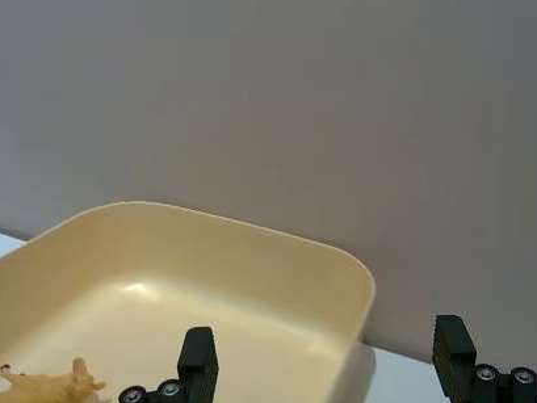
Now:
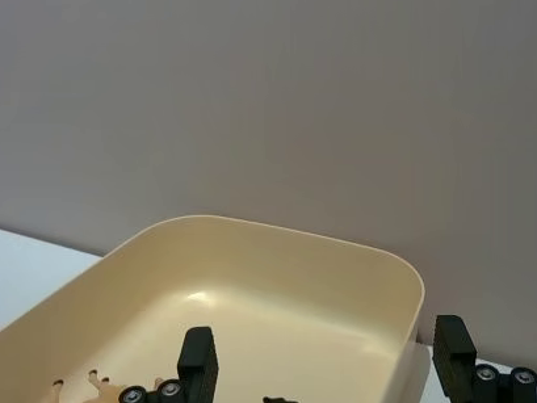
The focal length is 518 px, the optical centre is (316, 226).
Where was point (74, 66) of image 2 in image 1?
[11, 30]
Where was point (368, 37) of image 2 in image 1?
[333, 24]
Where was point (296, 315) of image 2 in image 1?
[238, 312]
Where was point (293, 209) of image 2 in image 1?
[243, 200]
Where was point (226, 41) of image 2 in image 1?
[184, 16]
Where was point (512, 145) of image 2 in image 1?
[470, 145]
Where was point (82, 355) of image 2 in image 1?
out of view
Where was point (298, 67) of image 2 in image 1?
[259, 50]
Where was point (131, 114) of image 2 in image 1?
[73, 88]
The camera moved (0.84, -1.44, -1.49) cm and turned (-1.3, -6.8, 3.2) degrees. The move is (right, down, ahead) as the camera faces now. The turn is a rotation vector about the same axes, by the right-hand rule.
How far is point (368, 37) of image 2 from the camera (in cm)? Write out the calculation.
Match in image 1: (333, 24)
Lens distortion: small
Without the rotation = (333, 24) rotated by (1.3, 6.8, -3.2) degrees = (384, 6)
Parallax in y = 6 - 37 = -31 px
Pixels from centre = 6 - 226 = -220 px
Depth = (focal length × move down - pixels from centre × move ahead) / parallax = (518 × (-1.44) - (-220) × (-1.49)) / (-31) = (-745.92 - 327.8) / (-31) = -1073.72 / (-31) = 34.6 cm
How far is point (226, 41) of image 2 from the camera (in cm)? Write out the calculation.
Match in image 1: (184, 16)
Lens distortion: small
Without the rotation = (184, 16) rotated by (1.3, 6.8, -3.2) degrees = (235, 13)
Parallax in y = 13 - 41 = -28 px
Pixels from centre = 13 - 226 = -213 px
Depth = (focal length × move down - pixels from centre × move ahead) / parallax = (518 × (-1.44) - (-213) × (-1.49)) / (-28) = (-745.92 - 317.37) / (-28) = -1063.29 / (-28) = 38.0 cm
